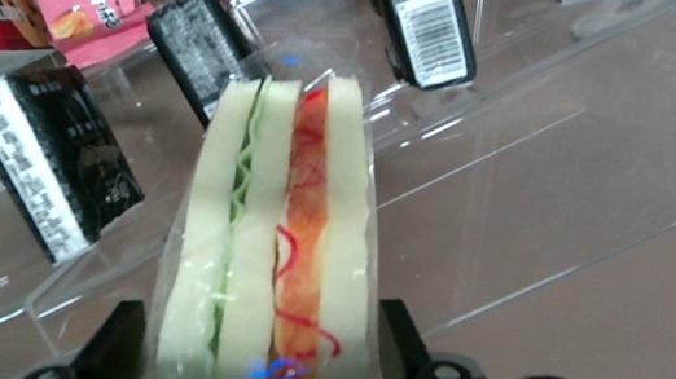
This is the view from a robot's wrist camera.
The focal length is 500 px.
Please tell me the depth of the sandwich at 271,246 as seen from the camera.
approximately 13.3 centimetres
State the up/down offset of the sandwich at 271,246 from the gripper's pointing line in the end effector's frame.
up by 2.8 centimetres
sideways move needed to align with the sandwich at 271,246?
right by 0.3 centimetres
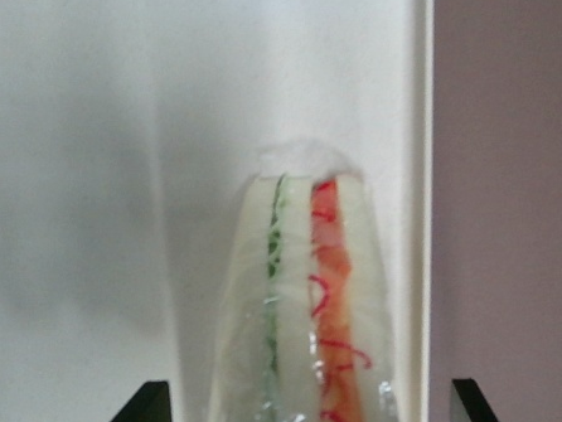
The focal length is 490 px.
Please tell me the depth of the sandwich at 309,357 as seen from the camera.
approximately 13.7 centimetres
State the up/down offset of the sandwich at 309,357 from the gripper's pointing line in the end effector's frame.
up by 1.6 centimetres
